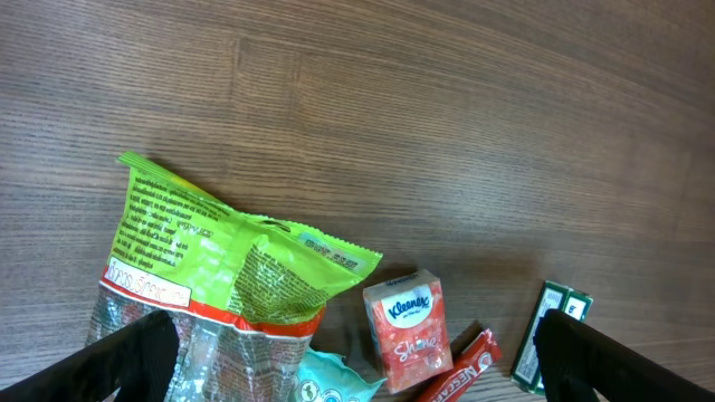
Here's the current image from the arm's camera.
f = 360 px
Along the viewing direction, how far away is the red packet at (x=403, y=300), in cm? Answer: 24.3 centimetres
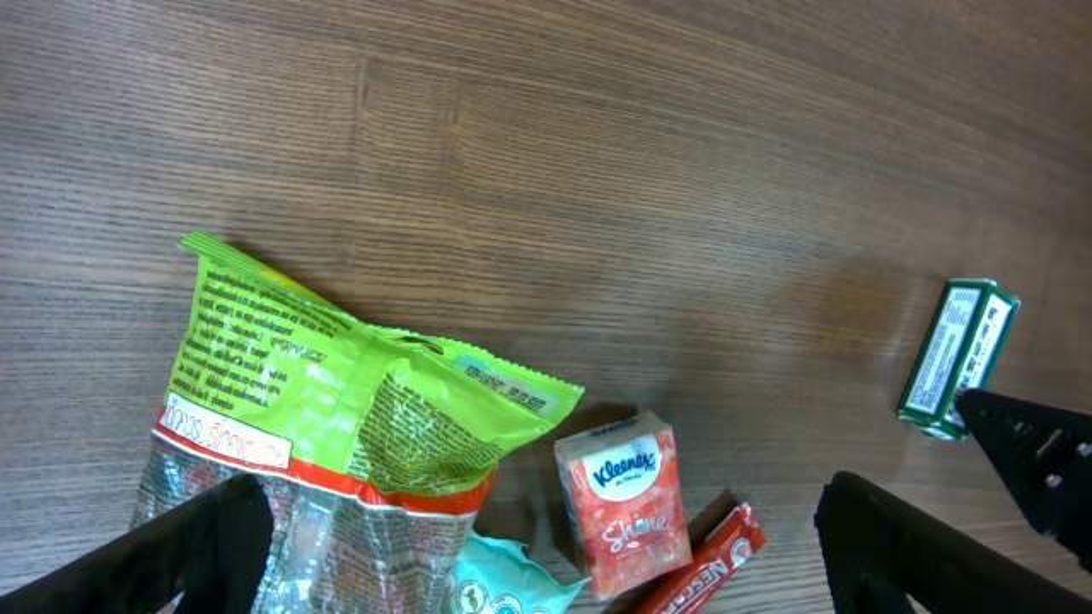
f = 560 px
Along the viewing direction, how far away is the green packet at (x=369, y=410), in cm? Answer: 18.5 centimetres
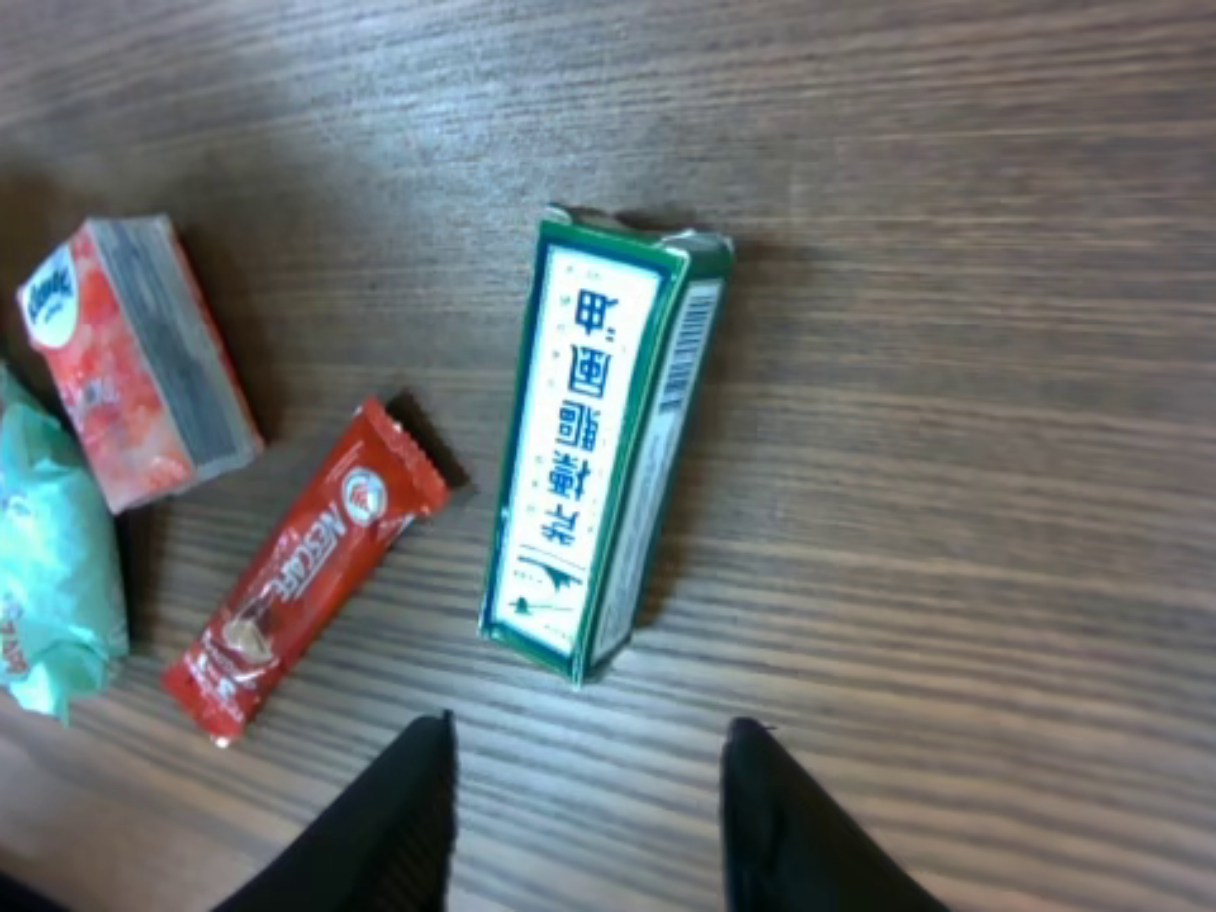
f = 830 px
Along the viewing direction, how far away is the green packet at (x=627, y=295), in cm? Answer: 14.7 centimetres
